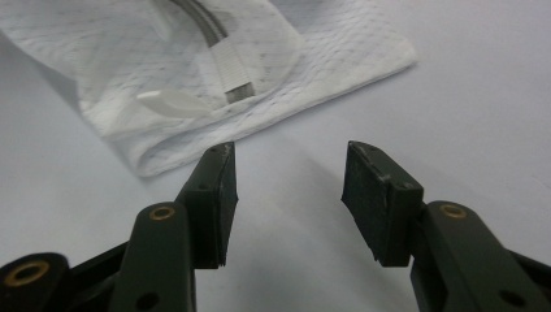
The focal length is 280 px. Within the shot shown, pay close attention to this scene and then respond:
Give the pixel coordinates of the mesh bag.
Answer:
[286, 59]

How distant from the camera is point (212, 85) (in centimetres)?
15.2

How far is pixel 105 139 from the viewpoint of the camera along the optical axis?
0.487 feet

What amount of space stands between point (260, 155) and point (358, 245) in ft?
0.193

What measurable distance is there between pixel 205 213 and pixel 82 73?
0.141 meters

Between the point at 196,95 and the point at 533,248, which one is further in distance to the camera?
the point at 196,95

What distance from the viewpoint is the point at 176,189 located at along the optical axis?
0.443ft

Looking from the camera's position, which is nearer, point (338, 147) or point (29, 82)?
point (338, 147)

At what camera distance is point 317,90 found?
138mm

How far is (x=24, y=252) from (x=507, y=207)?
215 mm

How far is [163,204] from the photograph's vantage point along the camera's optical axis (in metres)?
0.074

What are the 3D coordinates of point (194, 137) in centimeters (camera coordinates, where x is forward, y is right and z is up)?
(14.0, -4.0, 1.0)

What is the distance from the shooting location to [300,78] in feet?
0.471

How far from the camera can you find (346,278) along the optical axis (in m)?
0.111

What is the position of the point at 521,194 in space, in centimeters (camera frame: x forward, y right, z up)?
(11.4, 10.1, -1.5)

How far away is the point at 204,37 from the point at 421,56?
0.390ft

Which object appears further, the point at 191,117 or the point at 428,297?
the point at 191,117

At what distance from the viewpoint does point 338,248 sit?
0.116m
